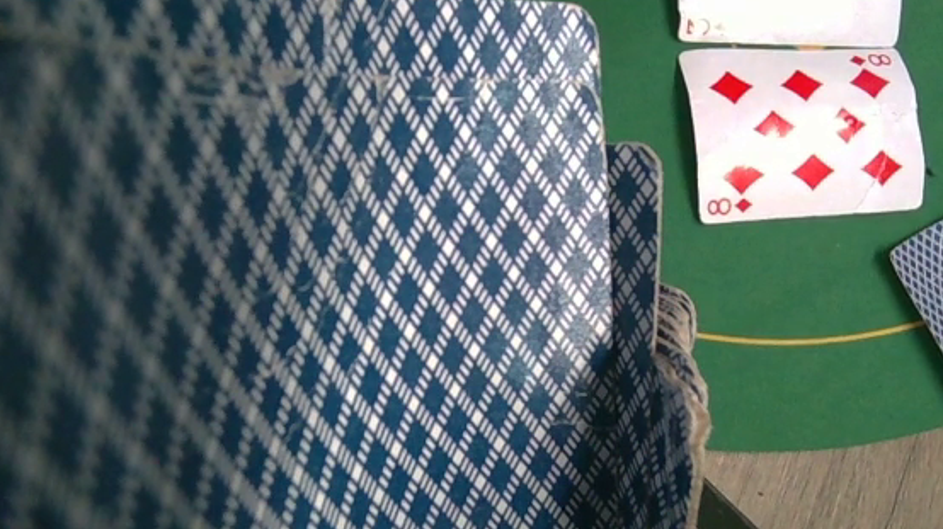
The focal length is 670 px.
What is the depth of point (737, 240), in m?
0.226
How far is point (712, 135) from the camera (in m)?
0.222
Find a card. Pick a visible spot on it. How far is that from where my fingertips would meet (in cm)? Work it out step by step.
Where the fingertips would meet: pixel (511, 481), depth ≈ 9.5 cm
Card: pixel (804, 131), depth ≈ 22.7 cm
Forward = object depth − fingertip depth = 22.7 − 9.5 = 13.2 cm
Right of the fingertips ≈ 10.1 cm
Down from the fingertips ≈ -7.1 cm
Straight-line distance = √(forward² + right² + down²) = √(13.2² + 10.1² + (-7.1)²) = 18.1 cm
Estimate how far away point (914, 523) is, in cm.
22.5
